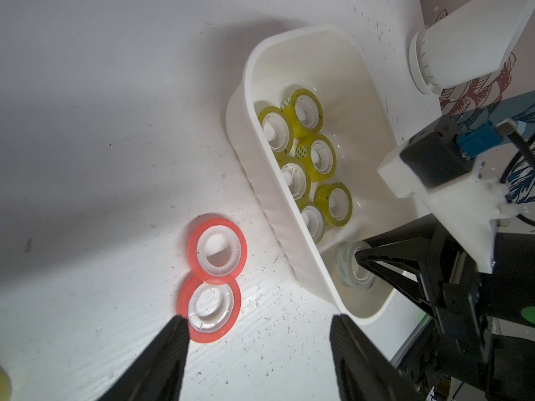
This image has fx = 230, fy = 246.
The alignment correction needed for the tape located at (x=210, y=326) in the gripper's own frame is 4cm to the left and 9cm down.
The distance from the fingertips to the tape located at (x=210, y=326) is 11cm.
